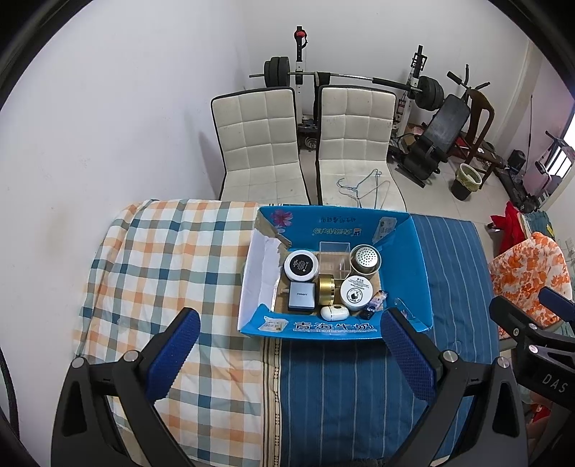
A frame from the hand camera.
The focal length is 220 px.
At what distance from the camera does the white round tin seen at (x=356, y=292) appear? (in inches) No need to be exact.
17 inches, roughly.
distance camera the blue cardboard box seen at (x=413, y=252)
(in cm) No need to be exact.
41 centimetres from the camera.
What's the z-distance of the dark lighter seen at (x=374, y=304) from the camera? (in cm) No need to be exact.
Around 42 centimetres.
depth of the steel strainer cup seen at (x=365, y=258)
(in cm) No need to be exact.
I'd say 44 centimetres.
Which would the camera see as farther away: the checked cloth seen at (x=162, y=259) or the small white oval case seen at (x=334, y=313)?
The checked cloth is farther.
